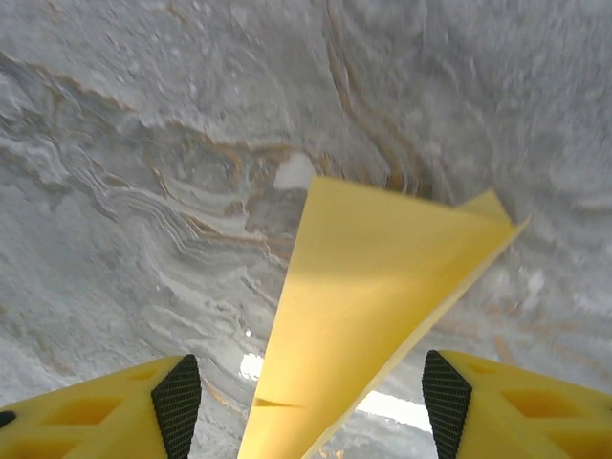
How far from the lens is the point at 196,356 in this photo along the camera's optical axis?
0.597 ft

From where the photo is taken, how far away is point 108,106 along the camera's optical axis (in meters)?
0.183

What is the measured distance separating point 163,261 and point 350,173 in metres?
0.100

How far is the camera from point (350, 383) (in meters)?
0.160

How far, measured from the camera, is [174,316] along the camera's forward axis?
0.601 ft

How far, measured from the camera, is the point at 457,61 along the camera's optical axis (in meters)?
0.145

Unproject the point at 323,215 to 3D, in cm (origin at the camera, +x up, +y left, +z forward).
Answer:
(0.6, -0.7, 15.9)

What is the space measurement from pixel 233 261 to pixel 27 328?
132 mm

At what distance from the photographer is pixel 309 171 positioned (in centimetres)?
16.2

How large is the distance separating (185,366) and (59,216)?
154mm

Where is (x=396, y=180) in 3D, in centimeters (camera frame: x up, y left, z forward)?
(2.1, -3.7, 15.4)

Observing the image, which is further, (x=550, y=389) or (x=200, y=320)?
(x=200, y=320)

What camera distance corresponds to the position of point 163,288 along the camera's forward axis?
0.601ft

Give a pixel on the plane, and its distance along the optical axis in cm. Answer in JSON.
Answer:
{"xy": [363, 287], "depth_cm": 15.5}

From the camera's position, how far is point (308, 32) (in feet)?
0.518

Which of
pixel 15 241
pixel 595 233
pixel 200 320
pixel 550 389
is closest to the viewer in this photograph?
pixel 550 389

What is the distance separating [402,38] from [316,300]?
4.46 inches

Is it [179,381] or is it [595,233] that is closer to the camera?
[179,381]
